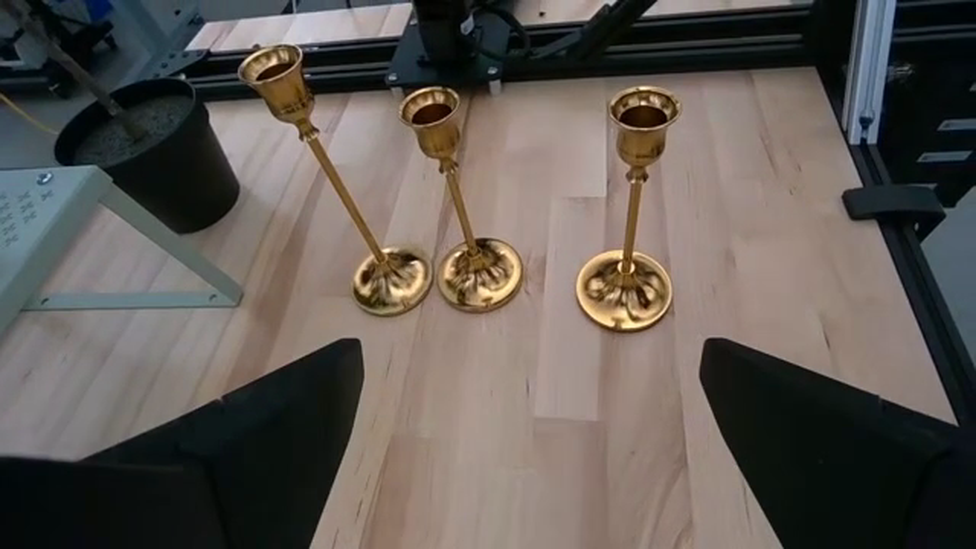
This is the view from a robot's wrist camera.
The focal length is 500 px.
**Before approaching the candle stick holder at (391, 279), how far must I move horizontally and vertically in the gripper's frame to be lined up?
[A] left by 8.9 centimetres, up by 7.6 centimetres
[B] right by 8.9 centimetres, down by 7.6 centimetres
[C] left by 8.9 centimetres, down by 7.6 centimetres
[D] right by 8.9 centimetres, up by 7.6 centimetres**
C

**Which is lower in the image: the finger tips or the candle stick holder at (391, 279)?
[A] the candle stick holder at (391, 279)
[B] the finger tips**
B

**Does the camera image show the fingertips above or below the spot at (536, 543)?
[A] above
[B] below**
A

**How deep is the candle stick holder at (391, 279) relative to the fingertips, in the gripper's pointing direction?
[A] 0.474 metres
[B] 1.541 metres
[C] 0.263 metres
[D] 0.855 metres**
C

